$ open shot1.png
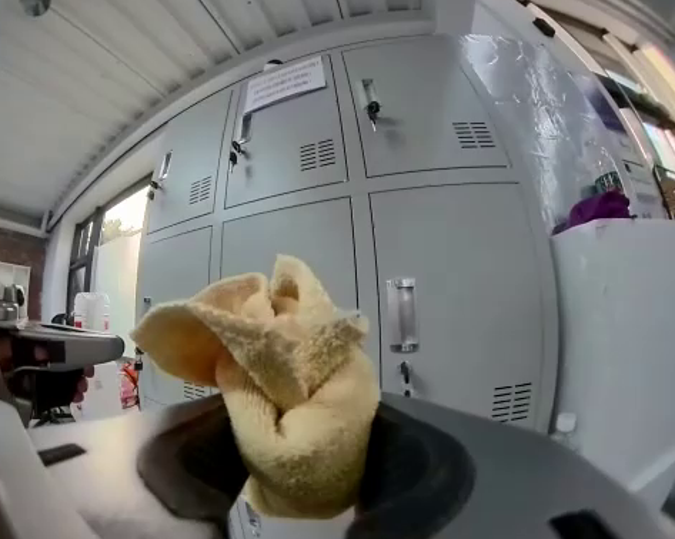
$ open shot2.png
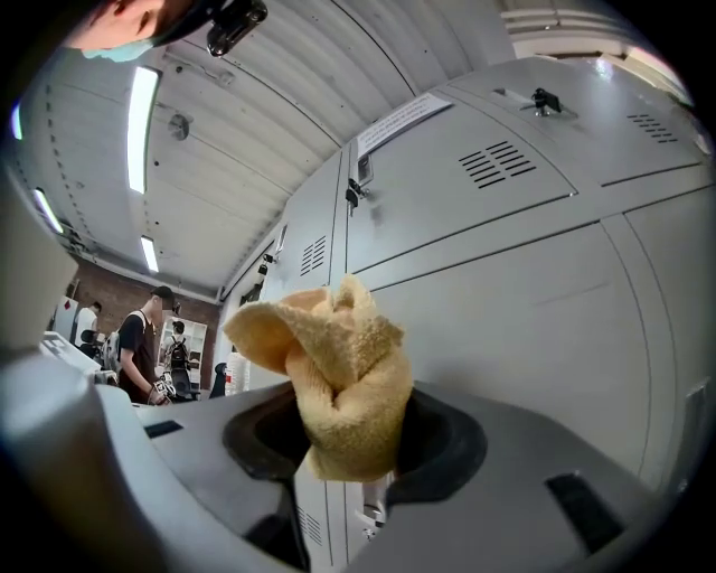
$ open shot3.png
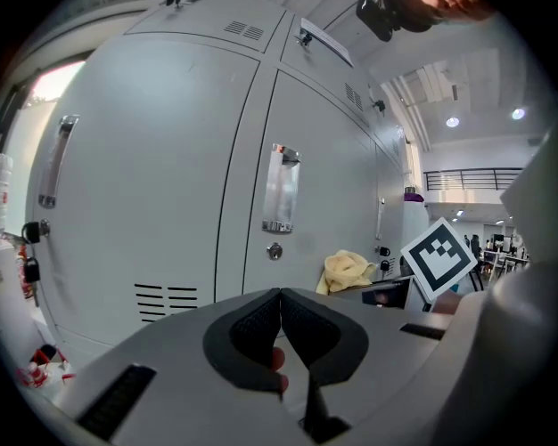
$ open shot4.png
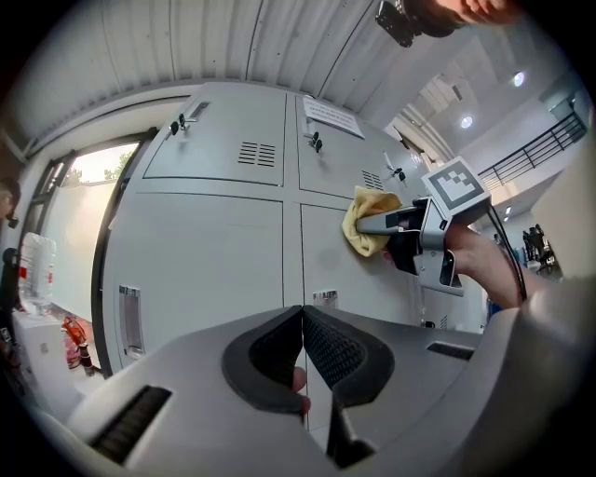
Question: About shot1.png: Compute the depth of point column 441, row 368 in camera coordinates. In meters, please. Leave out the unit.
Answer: 0.29

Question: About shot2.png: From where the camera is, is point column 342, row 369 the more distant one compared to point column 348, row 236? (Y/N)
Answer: N

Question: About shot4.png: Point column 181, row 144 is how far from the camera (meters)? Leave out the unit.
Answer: 0.20

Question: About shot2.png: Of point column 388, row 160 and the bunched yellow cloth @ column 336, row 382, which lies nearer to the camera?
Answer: bunched yellow cloth @ column 336, row 382

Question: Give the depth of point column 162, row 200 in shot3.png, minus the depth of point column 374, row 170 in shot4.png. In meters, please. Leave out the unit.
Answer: -0.25

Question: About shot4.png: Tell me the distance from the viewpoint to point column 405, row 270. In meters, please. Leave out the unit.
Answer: 0.20

